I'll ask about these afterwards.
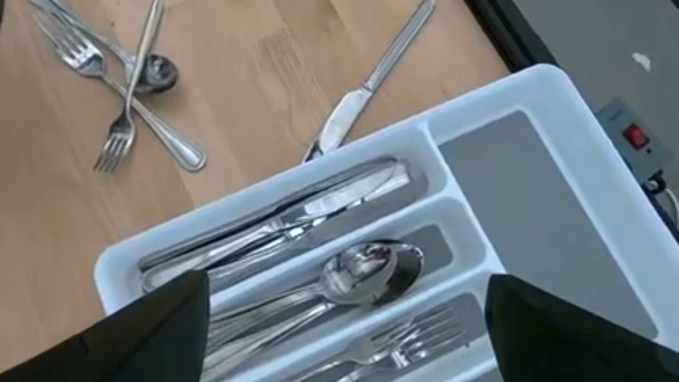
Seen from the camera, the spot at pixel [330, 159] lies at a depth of 395 mm.
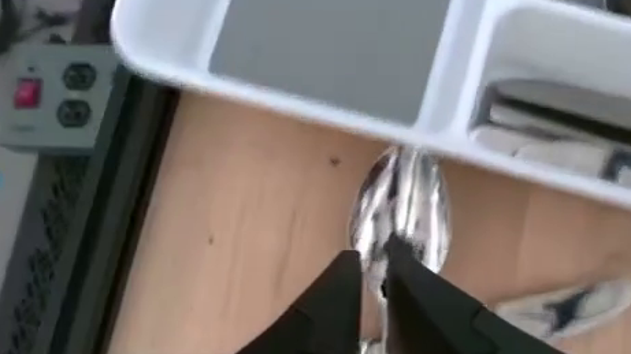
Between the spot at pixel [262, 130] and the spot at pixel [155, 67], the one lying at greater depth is the spot at pixel [262, 130].
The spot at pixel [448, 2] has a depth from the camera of 185 mm.
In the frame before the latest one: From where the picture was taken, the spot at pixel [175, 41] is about 459 mm away.
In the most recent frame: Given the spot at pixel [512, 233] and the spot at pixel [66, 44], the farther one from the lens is the spot at pixel [66, 44].
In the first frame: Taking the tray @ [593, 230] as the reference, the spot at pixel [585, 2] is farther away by 1178 mm.
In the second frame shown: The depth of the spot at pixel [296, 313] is 70 mm.
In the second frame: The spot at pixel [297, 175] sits 191 mm from the camera.
